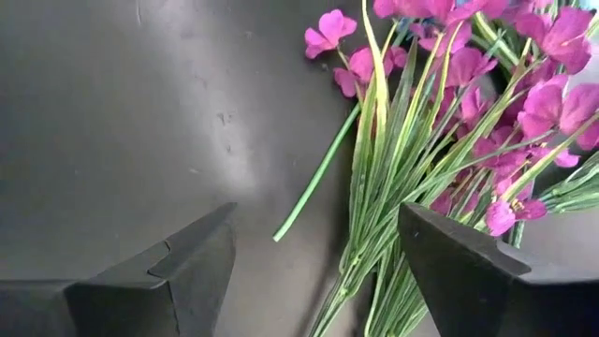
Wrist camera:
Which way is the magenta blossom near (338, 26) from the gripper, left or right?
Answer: right
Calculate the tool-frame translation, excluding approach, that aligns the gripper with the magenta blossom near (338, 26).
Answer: right 1.4 cm, up 7.0 cm
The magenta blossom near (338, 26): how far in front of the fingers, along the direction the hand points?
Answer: 11.4 cm
